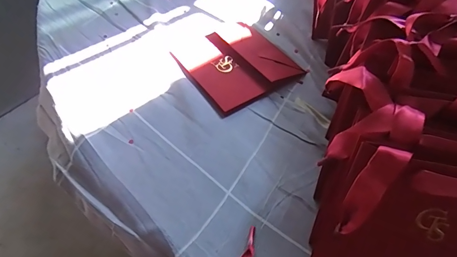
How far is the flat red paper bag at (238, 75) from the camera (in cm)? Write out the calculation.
Edge pixels: (170, 51), (306, 73)
Physical size ≈ 18.7 cm
Size in pixels = √((306 − 170)² + (73 − 51)²) = 138 px
Focal length ≈ 330 px
Depth = focal length × physical size / size in pixels = 330 × 18.7 / 138 = 44.7 cm
